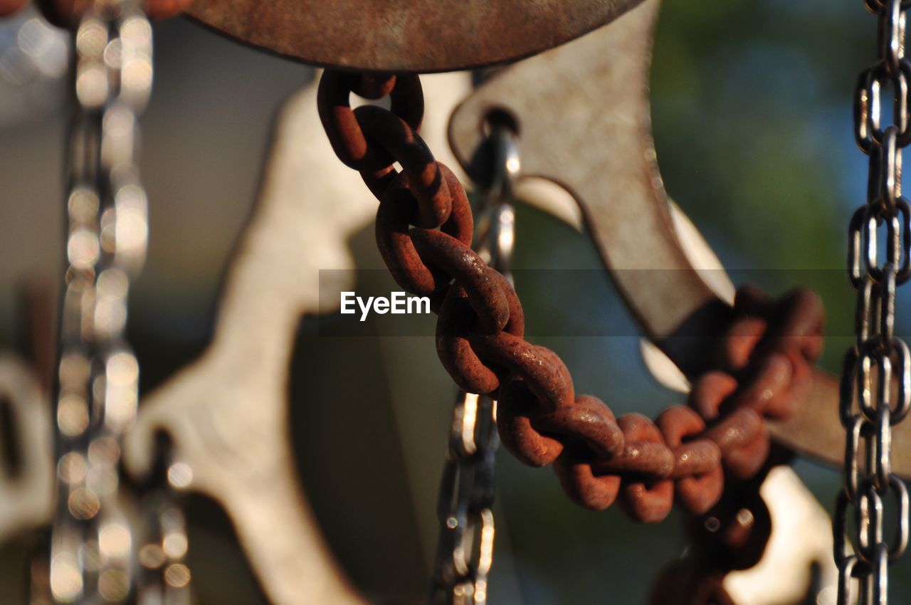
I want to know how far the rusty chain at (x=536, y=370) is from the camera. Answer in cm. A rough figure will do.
I'd estimate 57cm.

